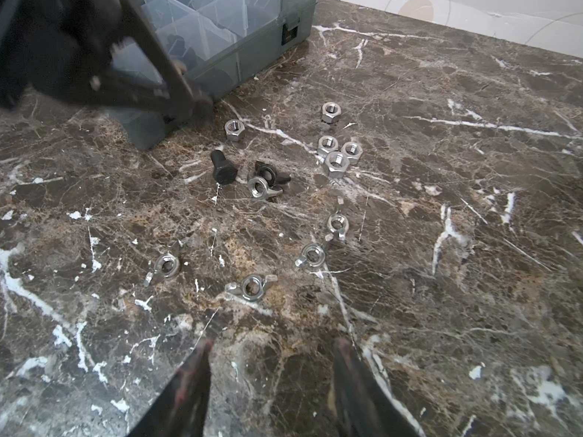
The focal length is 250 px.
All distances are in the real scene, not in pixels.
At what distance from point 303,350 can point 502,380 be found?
141mm

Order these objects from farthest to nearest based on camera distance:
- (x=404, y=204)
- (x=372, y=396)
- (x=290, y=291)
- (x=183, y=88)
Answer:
1. (x=404, y=204)
2. (x=290, y=291)
3. (x=183, y=88)
4. (x=372, y=396)

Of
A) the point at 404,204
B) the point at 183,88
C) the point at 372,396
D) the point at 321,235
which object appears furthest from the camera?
the point at 404,204

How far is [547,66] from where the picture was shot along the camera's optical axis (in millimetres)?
375

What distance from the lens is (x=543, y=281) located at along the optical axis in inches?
9.00

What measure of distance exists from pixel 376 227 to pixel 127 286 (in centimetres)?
22.2

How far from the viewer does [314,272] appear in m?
0.215

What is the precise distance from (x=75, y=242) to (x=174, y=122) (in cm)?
14.5

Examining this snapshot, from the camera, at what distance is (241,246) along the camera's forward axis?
21.9 cm

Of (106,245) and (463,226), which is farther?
(463,226)

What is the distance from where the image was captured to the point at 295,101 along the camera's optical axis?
0.308 m

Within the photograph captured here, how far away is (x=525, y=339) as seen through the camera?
0.675 feet

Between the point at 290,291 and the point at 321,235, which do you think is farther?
the point at 321,235

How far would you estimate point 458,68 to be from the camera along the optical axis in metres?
0.360

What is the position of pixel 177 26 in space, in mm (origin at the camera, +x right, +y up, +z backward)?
(-127, 200, -265)

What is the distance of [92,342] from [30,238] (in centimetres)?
11.4

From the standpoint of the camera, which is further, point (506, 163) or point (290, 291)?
point (506, 163)

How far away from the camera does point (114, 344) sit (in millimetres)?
176

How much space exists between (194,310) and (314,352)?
96mm

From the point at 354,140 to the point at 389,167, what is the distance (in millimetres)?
47

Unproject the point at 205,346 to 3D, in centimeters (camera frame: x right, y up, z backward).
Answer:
(-6.4, -8.8, -18.2)

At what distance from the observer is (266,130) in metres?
0.283

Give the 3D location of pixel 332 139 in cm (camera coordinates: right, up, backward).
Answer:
(4.3, 7.9, -27.1)
